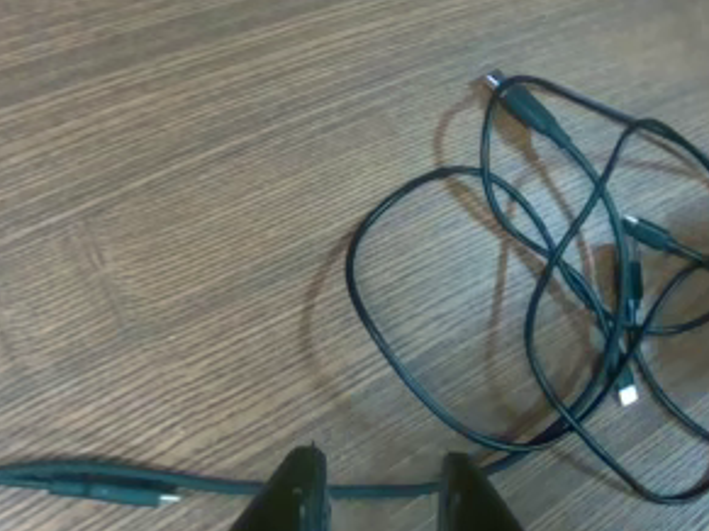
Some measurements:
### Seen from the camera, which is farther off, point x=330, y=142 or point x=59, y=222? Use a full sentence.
Out of point x=330, y=142 and point x=59, y=222, the one further from the camera is point x=330, y=142.

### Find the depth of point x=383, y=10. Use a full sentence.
From the look of it, point x=383, y=10 is 0.354 meters from the camera.

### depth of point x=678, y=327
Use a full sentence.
The camera's distance to point x=678, y=327 comes out to 0.369 meters.

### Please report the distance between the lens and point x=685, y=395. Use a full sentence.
The z-distance from the camera to point x=685, y=395 is 0.362 meters.

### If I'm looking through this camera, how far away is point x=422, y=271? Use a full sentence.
Looking through the camera, point x=422, y=271 is about 0.329 meters away.

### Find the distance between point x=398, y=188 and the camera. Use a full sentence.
The estimated depth of point x=398, y=188 from the camera is 0.335 meters.

